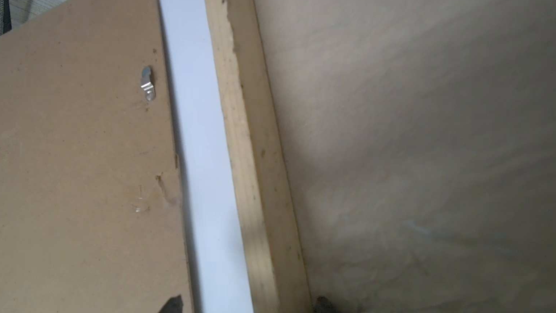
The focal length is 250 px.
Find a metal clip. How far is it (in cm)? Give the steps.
Position in the image: (146, 82)
Endpoints: (144, 68), (150, 101)
Size in pixels = sqrt((150 - 144)^2 + (101 - 68)^2) = 34 px
Actual size: about 2.2 cm
Distance = focal length * actual size / size in pixels = 250 * 2.2 / 34 = 16.2 cm
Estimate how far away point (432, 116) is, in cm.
7.3
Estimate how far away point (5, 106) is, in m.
0.211
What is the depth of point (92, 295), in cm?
15.6
